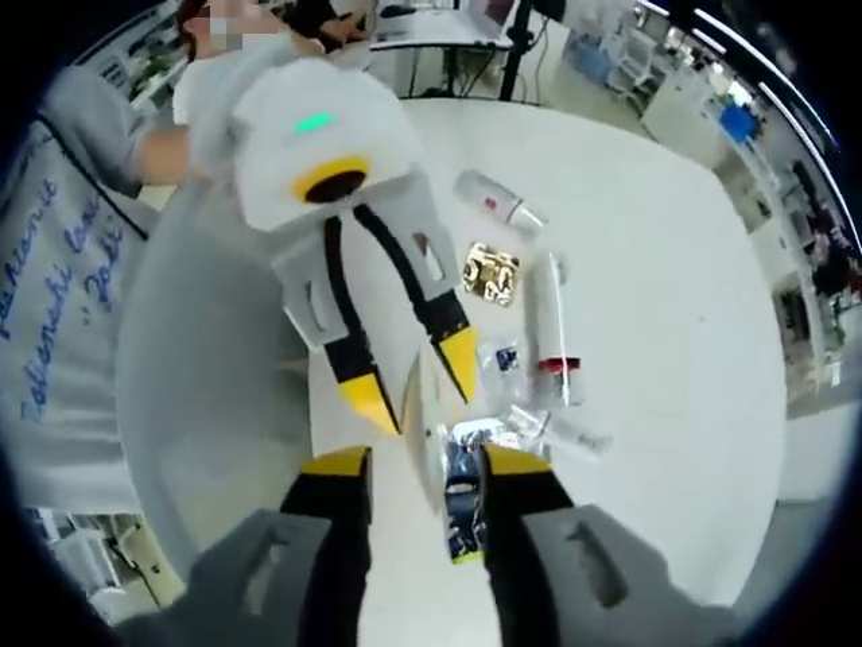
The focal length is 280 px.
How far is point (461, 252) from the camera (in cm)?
31.8
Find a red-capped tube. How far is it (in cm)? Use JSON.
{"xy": [555, 329], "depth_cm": 26.8}
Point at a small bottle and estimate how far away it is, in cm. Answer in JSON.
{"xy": [496, 202], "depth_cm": 32.2}
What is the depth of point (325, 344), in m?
0.137
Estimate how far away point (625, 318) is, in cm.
30.0
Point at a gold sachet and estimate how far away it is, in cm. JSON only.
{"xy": [492, 274], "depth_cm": 31.1}
